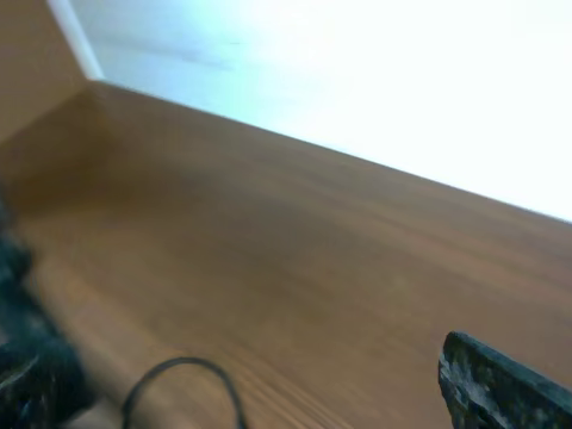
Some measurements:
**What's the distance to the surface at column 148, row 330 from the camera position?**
I'd say 19.6 in.

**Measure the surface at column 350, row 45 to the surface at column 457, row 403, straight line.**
They're about 21.2 in apart.

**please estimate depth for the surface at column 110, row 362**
The surface at column 110, row 362 sits about 18.6 in away.

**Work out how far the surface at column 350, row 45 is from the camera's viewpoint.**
That's 21.7 in.

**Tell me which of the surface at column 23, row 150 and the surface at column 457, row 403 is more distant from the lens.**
The surface at column 23, row 150, by depth.

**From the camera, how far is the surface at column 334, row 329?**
Estimated at 18.9 in.

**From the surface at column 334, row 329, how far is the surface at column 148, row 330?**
About 9.5 in apart.

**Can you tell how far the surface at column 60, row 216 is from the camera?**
26.1 in from the camera.

